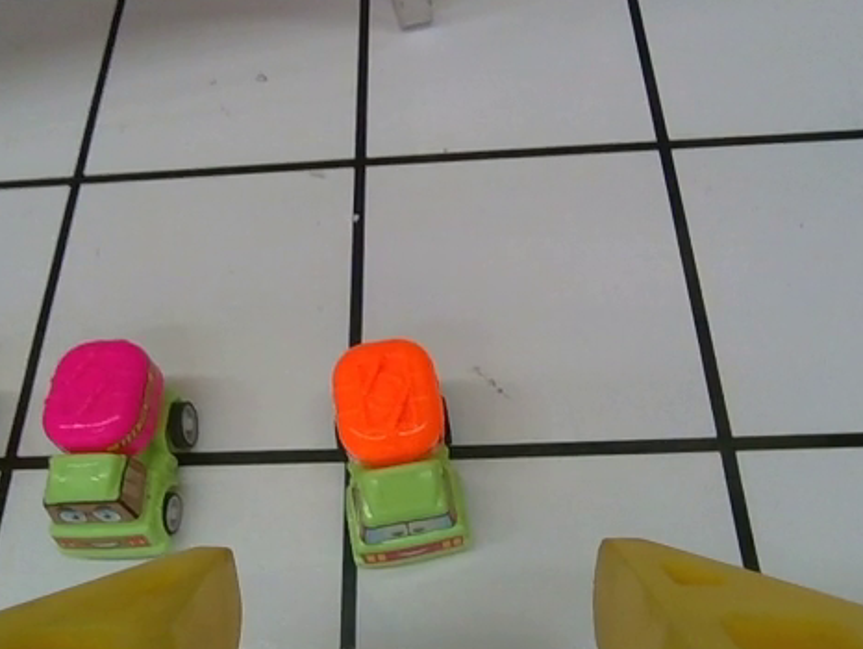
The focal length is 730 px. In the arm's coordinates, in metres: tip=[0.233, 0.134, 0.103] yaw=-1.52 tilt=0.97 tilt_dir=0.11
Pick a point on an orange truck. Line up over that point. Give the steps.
Orange truck: pixel (399, 451)
Going straight down, the gripper lands at: (453, 646)
Gap right in the image ≈ -0.009 m
Gap up in the image ≈ 0.039 m
Image right, in the arm's axes = (cos(yaw), sin(yaw)) = (cos(-1.52), sin(-1.52)) = (0.051, -0.999)
Image up, in the arm's axes = (-sin(yaw), cos(yaw)) = (0.999, 0.051)
Move = gap right · image right + gap up · image up = -0.009 · (0.051, -0.999) + 0.039 · (0.999, 0.051) = (0.039, 0.011) m
Goal = tip + move = (0.233, 0.134) + (0.039, 0.011) = (0.272, 0.145) m
Distance to move = √(0.039² + 0.011²) = 0.041 m
Lined up to begin with (within 0.02 m)? 0.041 ≥ 0.02, so no
